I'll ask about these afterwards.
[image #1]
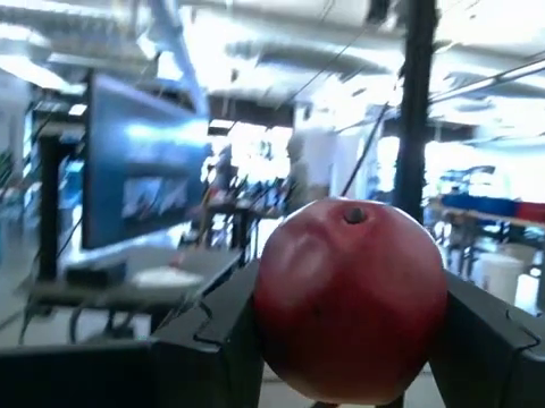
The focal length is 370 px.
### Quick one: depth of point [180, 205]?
Along the camera's viewing axis, point [180, 205] is 4.1 ft out.

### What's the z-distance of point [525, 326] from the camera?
Point [525, 326] has a depth from the camera of 0.2 ft.

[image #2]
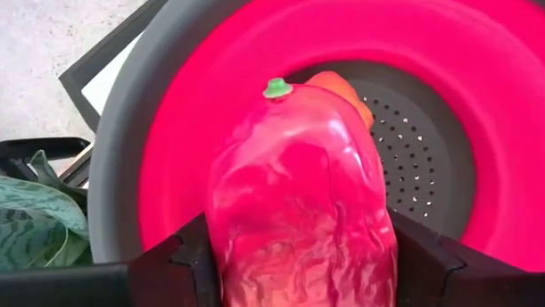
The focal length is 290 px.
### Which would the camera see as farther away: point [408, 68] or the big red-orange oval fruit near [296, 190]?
Measured from the camera, the farther of point [408, 68] and the big red-orange oval fruit near [296, 190] is point [408, 68].

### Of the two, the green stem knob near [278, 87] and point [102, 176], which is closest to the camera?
The green stem knob near [278, 87] and point [102, 176] differ in depth, and the closer of them is the green stem knob near [278, 87].

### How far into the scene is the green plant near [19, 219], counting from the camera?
Measured from the camera, the green plant near [19, 219] is 0.6 ft away.

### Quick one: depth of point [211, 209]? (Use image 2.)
The range from the camera to point [211, 209] is 0.2 ft.

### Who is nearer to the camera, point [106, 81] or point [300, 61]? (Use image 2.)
Comparing point [106, 81] and point [300, 61], the smaller distance from the camera belongs to point [300, 61].

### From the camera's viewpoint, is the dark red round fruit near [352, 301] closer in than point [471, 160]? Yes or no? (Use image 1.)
Yes.

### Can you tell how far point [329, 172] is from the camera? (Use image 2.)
The distance between the lens and point [329, 172] is 0.2 ft.

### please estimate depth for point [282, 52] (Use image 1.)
Looking through the camera, point [282, 52] is about 13.5 ft away.

